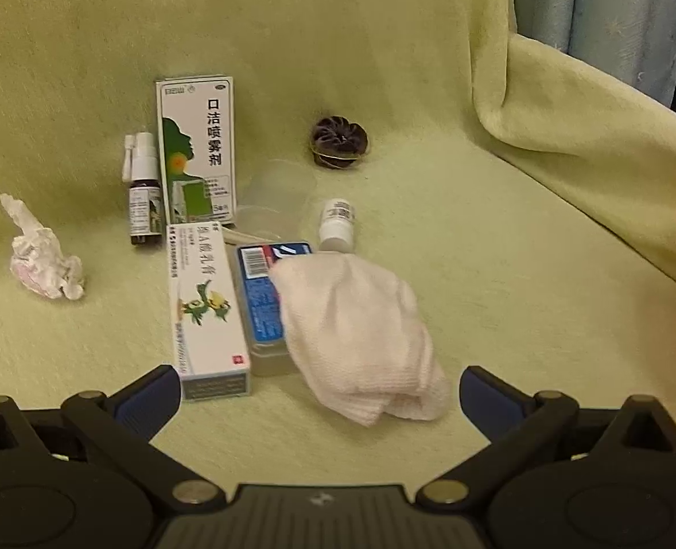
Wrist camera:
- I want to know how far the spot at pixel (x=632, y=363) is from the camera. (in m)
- 0.260 m.
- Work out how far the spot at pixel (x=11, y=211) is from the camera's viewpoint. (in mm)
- It's roughly 216 mm from the lens.
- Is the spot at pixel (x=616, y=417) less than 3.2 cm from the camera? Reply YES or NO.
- NO
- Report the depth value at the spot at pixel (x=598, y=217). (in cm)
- I'd say 43.4 cm.
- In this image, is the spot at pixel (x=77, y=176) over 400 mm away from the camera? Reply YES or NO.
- NO
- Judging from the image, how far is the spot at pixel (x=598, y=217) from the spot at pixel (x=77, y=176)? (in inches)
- Just about 20.7 in.
